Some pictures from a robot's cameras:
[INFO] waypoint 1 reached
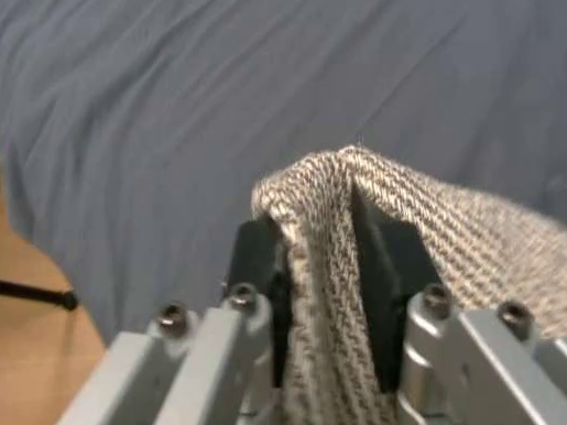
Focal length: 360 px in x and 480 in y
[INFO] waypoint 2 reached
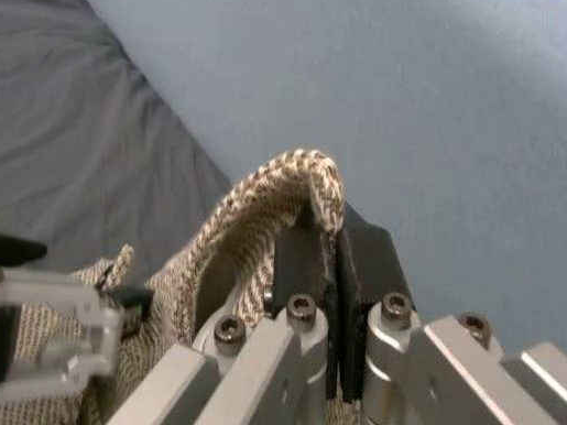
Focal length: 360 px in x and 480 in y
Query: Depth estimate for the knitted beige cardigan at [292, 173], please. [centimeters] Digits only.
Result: 12.4
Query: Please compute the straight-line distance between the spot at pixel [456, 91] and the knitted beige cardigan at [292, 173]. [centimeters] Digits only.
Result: 30.9
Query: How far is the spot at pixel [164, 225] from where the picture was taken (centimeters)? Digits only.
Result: 50.2
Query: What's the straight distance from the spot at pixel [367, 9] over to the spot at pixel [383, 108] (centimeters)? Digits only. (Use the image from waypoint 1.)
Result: 10.5
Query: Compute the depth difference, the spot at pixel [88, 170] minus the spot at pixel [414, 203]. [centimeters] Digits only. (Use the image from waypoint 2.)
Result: 8.6
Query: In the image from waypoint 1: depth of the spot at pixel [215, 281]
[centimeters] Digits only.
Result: 25.6
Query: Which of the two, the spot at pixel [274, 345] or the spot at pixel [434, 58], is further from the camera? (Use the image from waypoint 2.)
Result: spot at pixel [434, 58]
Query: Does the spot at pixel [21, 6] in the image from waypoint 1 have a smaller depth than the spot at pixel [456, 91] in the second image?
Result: Nope
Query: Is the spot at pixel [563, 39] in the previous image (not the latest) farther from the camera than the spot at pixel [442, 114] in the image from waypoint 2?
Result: Nope
